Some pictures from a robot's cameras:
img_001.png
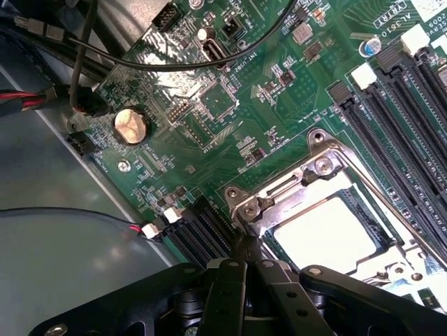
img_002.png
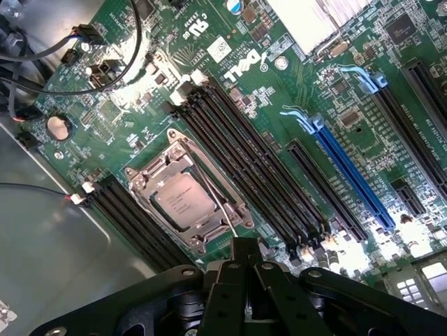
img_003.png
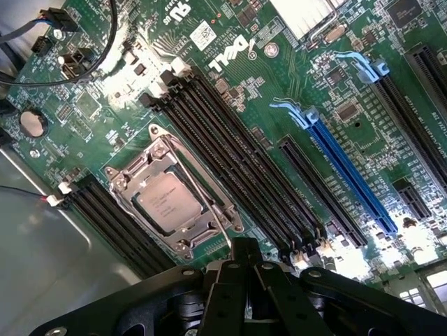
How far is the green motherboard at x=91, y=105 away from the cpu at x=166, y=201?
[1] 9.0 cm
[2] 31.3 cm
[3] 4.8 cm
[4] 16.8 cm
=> 1
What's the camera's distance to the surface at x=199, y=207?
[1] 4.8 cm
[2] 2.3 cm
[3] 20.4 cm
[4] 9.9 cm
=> 3
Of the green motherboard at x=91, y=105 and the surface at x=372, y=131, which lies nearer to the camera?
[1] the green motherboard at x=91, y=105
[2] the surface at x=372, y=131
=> 2
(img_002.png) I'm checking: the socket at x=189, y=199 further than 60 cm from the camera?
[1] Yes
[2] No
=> 2
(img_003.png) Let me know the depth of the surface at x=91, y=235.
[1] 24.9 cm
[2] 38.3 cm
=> 1
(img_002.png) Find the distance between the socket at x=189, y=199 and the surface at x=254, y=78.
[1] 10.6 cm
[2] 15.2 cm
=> 1
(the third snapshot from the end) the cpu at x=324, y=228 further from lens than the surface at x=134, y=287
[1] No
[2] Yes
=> 2
